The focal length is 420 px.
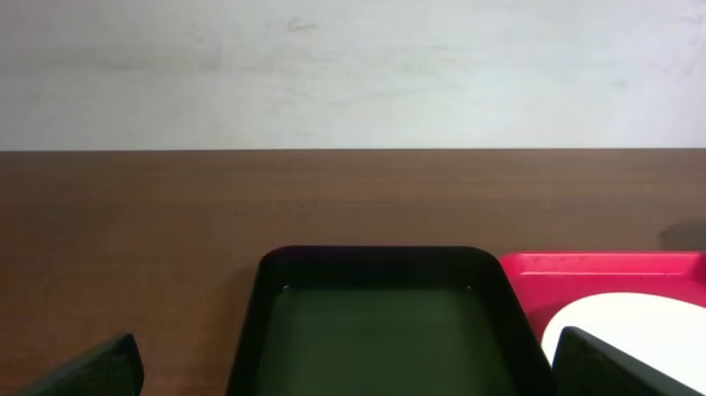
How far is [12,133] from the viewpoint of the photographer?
0.60 m

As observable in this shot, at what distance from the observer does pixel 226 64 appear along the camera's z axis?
0.57 meters

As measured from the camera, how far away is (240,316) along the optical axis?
330mm

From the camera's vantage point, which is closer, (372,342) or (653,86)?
(372,342)

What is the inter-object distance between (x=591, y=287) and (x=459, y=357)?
0.500ft

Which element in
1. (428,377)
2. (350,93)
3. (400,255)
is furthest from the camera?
(350,93)

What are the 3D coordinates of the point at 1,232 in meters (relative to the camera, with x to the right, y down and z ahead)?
(-0.360, 0.035, 0.426)

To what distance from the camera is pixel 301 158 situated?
1.949 ft

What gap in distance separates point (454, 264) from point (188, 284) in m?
0.23

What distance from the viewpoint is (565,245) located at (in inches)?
16.51

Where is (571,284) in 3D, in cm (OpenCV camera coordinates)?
(19.1, 7.5, 36.5)

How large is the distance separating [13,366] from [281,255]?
197 mm

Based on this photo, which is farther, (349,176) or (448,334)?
(349,176)

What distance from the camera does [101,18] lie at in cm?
53.6

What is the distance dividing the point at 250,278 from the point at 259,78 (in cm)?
31.6

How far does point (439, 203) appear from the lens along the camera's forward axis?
489 mm

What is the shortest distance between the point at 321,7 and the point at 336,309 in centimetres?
39.0

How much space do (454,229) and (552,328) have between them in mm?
163

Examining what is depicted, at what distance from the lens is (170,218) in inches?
17.92

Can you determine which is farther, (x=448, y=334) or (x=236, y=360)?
(x=448, y=334)

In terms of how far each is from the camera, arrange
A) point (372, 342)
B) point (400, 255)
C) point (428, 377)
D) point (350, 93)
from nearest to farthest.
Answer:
1. point (428, 377)
2. point (372, 342)
3. point (400, 255)
4. point (350, 93)

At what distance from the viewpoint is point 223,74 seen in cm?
57.3

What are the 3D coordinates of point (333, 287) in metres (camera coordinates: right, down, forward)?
(-0.017, 0.076, 0.354)
